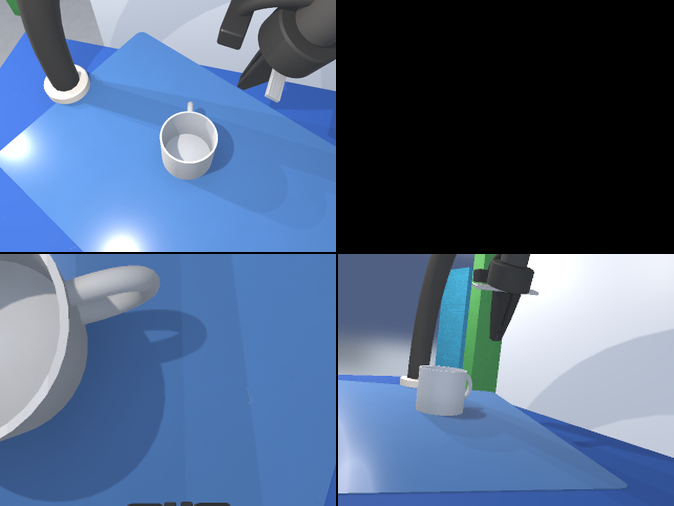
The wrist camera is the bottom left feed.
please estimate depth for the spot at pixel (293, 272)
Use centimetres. around 25.9cm
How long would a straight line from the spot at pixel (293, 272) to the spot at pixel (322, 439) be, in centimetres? around 8.9cm
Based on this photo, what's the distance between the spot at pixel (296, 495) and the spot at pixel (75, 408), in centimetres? around 12.1cm
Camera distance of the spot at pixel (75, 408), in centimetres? around 24.7cm
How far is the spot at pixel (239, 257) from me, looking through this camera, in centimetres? around 25.7cm
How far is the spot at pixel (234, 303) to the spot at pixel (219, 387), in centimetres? around 4.5cm
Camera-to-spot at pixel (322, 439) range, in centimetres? around 25.7cm
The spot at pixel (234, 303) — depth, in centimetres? around 25.6cm
